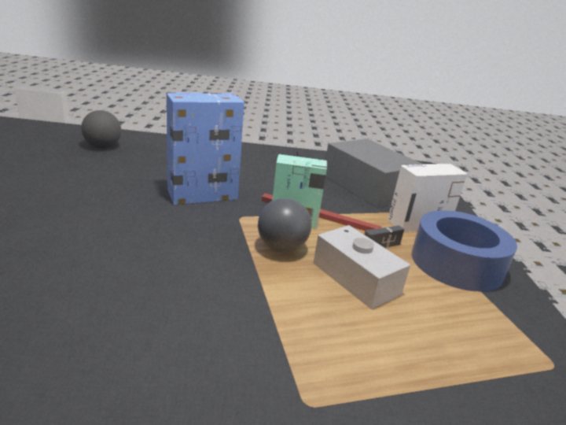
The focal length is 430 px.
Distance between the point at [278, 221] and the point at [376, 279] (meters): 0.128
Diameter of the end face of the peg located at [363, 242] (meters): 0.024
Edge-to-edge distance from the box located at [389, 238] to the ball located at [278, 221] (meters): 0.075
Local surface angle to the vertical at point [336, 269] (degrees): 0
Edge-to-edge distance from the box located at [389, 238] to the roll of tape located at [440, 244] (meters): 0.016
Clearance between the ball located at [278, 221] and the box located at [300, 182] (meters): 0.028
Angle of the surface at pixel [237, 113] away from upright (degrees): 0
